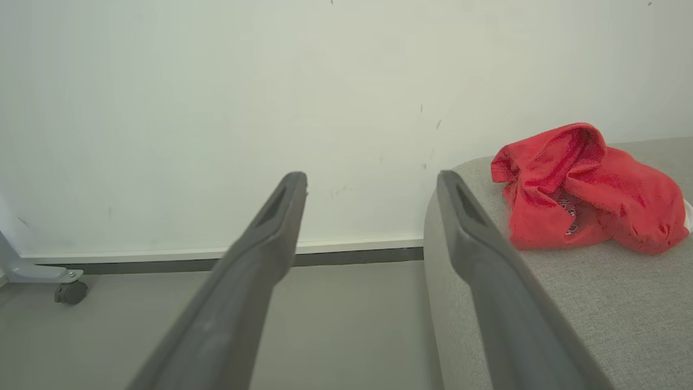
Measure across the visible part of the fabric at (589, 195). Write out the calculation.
True size ≈ 11.0 cm
Edge pixels: (588, 244), (592, 126)
Size in the image = √((592 - 588)² + (244 - 126)²) = 118 px
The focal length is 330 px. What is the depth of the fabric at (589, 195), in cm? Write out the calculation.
Depth = focal length · true size / size in the image = 330 · 11.0 / 118 = 30.8 cm
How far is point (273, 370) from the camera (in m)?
0.595
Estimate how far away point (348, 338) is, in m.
0.643
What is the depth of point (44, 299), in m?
0.782
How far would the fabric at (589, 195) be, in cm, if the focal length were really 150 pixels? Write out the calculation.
Depth = focal length · true size / size in the image = 150 · 11.0 / 118 = 14.0 cm
